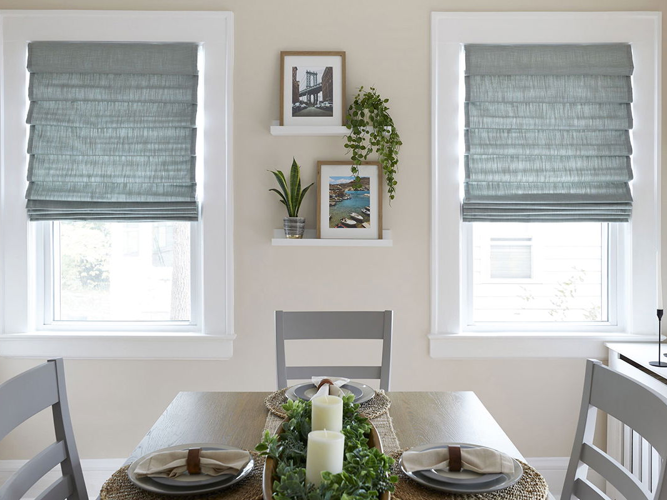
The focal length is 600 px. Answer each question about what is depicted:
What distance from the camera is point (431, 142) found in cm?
275

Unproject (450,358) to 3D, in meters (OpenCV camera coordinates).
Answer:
(0.55, 0.51, 2.78)

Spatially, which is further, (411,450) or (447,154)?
(447,154)

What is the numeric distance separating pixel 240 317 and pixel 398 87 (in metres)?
1.29

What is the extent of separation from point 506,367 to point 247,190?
1.47 metres

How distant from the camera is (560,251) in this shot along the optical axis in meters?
2.86

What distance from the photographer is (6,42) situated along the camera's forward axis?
2.75m

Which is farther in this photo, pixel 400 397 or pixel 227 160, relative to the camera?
pixel 227 160

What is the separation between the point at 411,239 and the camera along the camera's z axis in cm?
278

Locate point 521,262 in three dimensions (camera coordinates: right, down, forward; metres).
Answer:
(0.91, 0.06, 2.87)

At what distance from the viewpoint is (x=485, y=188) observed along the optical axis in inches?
108

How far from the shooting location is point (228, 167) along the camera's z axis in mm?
2764

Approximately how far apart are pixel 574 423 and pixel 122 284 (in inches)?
88.7

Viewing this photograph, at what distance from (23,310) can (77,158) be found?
2.44ft

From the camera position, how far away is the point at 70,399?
281 cm

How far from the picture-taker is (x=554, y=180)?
2742mm

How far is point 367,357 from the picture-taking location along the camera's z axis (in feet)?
9.16

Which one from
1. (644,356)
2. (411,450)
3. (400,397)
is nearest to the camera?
(411,450)

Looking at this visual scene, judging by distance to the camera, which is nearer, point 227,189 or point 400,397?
point 400,397

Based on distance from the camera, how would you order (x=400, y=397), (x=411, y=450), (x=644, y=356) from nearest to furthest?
(x=411, y=450), (x=400, y=397), (x=644, y=356)

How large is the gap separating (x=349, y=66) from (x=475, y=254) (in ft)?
3.51

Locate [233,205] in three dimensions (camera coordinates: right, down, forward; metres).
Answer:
(-0.46, -0.20, 2.78)

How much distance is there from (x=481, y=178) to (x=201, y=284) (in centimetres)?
140
